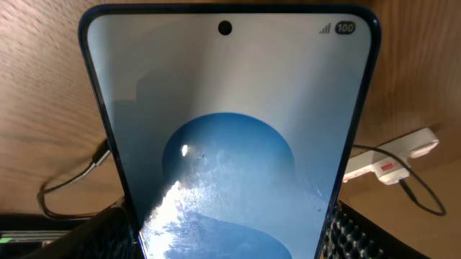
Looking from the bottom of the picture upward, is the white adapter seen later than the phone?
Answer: no
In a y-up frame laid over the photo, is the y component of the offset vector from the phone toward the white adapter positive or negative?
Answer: negative
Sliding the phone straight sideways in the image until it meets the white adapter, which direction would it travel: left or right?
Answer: right
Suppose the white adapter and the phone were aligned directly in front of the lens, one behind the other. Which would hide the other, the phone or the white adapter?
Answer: the phone
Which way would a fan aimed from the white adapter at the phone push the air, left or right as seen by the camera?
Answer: left
